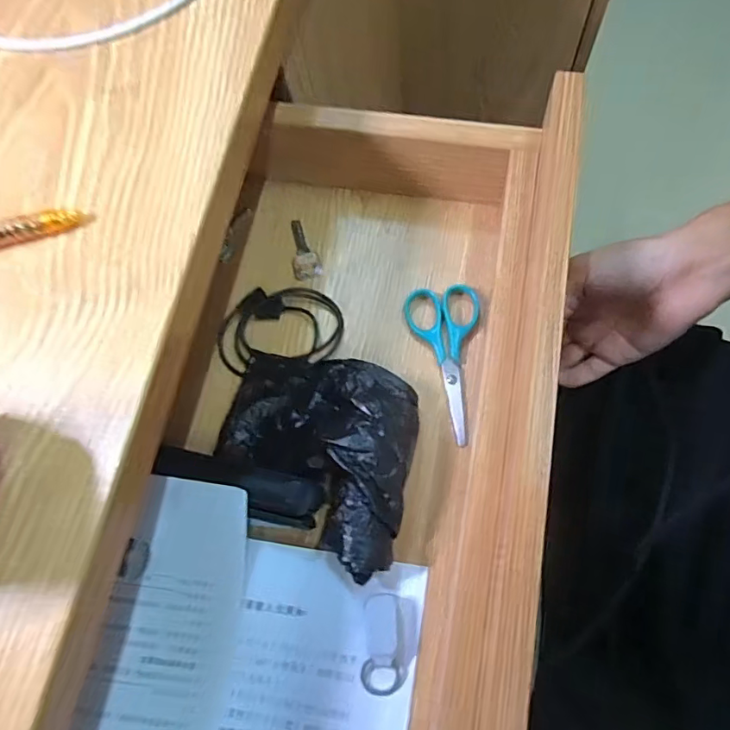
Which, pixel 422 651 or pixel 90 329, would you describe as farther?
pixel 422 651

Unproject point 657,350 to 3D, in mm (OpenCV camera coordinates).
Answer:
(195, -9, 326)

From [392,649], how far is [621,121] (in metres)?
2.15

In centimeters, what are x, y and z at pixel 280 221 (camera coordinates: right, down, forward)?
(-6.4, -11.0, 40.5)

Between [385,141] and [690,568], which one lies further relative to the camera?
[385,141]

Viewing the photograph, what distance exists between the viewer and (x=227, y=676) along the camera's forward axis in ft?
0.98

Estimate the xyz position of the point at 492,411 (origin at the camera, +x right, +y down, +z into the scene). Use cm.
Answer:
(7.0, 2.6, 27.4)

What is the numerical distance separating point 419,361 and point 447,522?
109 mm

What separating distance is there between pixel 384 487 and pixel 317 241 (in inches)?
7.76

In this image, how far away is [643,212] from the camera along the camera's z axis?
6.765 feet

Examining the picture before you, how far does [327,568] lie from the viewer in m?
0.31

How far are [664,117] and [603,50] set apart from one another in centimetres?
46.0

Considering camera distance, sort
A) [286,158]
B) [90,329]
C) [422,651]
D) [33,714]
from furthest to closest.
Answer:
[286,158] > [422,651] > [90,329] > [33,714]

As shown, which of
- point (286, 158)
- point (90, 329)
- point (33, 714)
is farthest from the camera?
point (286, 158)

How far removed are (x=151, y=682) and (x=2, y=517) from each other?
150 mm

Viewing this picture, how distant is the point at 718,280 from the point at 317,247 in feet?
0.88

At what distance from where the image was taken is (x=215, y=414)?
35.0 centimetres

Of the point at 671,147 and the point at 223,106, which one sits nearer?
the point at 223,106

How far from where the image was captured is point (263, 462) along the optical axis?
33.0cm

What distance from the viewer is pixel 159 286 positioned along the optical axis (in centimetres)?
25.3

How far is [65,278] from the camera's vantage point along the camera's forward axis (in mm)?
261

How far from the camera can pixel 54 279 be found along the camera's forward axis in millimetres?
262

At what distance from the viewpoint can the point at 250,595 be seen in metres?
0.31
